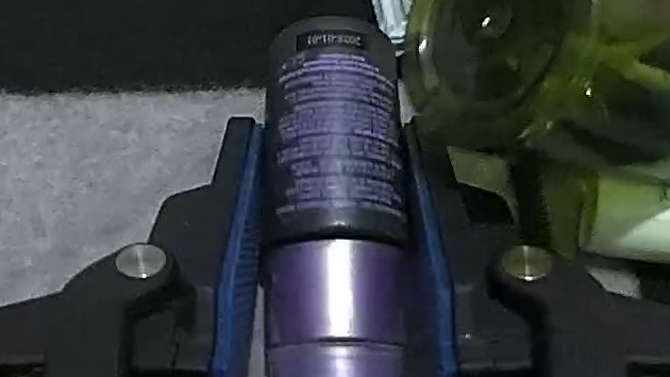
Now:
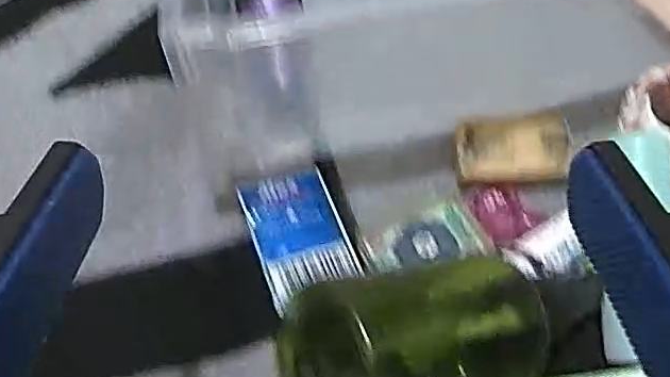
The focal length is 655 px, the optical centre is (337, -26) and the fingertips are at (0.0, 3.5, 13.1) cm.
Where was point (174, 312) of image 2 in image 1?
[239, 26]
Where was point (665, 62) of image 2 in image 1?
out of view
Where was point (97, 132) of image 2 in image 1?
out of view
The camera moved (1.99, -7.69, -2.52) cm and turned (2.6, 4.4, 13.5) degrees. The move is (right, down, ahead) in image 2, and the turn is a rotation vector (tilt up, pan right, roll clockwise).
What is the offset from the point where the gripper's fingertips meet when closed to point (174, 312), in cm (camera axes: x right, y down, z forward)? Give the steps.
Match in image 1: (239, 26)
Lens distortion: too large to triangulate
Estimated depth: about 17.4 cm
Right of the camera: about -4.9 cm
Down from the camera: about 10.2 cm
Offset = (right, down, depth) - fingertips = (-4.9, 10.2, 17.4) - (0.0, 3.5, 13.1) = (-4.9, 6.7, 4.3) cm
Between the fingers? no
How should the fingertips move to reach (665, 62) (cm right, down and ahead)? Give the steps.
Match in image 1: out of view, so can't triangulate
Estimated depth: about 23.0 cm
Right of the camera: about 12.7 cm
Down from the camera: about 3.4 cm
Offset = (right, down, depth) - fingertips = (12.7, 3.4, 23.0) - (0.0, 3.5, 13.1) = (12.7, -0.1, 9.9) cm
Between the fingers? no
